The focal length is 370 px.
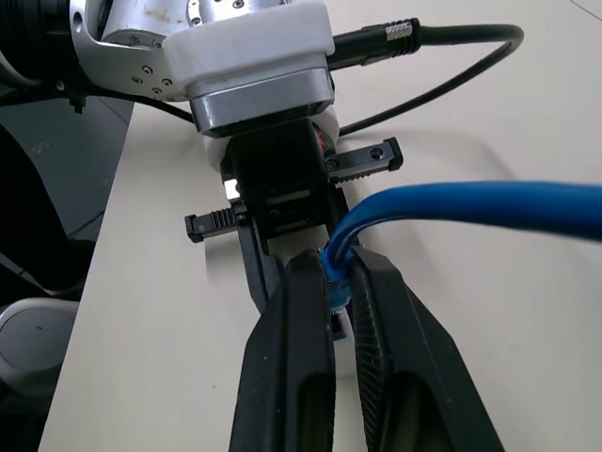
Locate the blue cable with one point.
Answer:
(469, 205)

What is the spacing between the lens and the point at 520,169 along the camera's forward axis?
217 millimetres

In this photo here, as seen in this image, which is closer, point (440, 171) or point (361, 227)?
point (361, 227)

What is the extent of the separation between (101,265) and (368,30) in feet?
0.576

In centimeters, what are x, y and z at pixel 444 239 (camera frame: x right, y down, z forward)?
(7.8, 0.7, 19.6)

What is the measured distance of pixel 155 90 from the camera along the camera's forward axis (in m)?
0.208

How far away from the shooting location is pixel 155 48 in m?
0.181

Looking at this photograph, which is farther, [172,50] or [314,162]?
[314,162]

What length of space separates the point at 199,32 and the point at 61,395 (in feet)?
0.541

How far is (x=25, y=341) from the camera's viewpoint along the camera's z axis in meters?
0.324

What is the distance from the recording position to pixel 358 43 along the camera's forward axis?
0.386 ft

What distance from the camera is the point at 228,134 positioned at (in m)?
0.116

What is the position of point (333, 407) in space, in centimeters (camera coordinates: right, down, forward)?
(0.6, 3.0, 6.2)

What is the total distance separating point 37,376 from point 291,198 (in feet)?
1.005

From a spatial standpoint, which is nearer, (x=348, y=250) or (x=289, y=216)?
(x=348, y=250)

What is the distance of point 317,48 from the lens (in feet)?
0.319

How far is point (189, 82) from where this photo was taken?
0.095 metres
